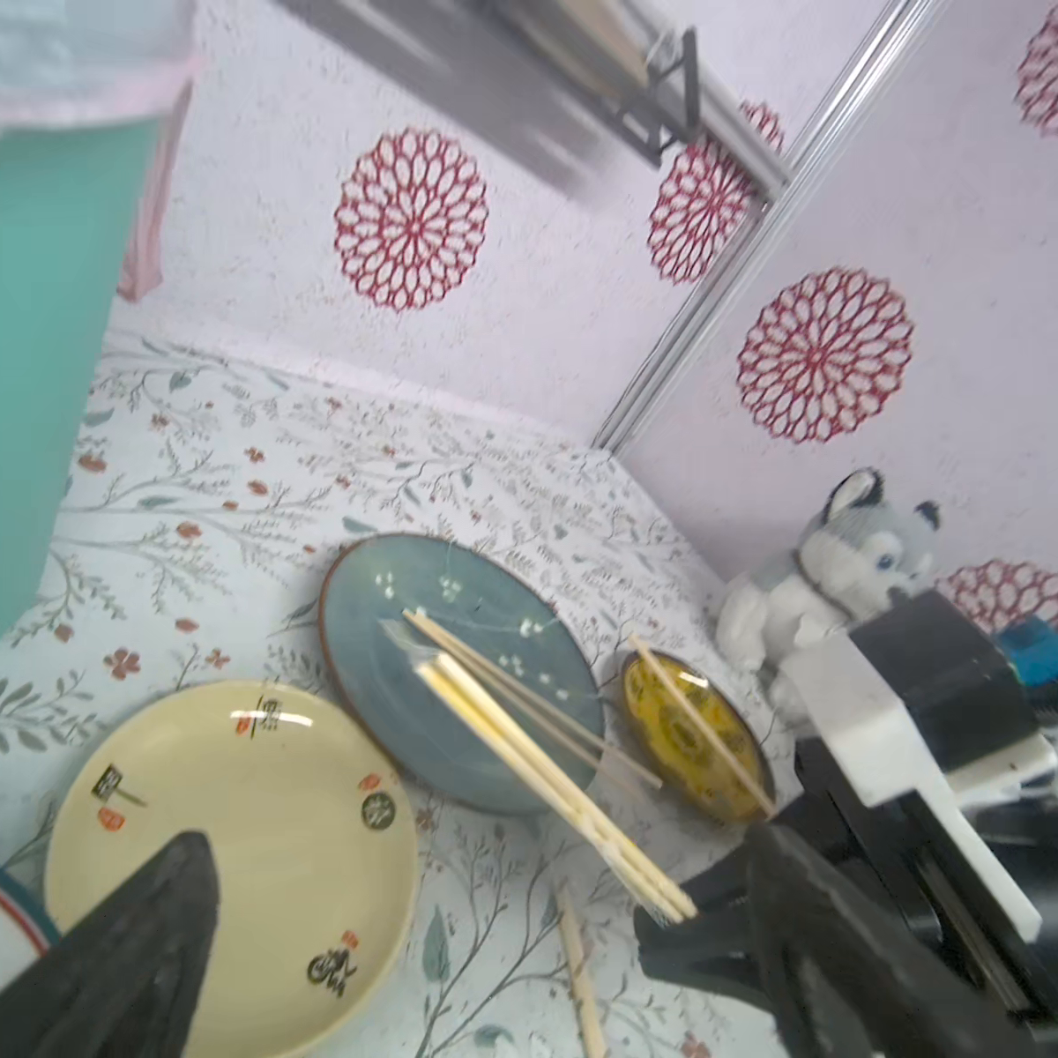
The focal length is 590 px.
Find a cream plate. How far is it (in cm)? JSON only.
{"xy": [242, 762], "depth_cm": 28.0}
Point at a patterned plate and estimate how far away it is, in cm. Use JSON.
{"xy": [394, 575], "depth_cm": 41.6}
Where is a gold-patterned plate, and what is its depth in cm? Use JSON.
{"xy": [682, 755], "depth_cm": 47.2}
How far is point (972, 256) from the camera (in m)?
0.659
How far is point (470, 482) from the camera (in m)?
0.616
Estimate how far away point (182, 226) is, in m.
0.505
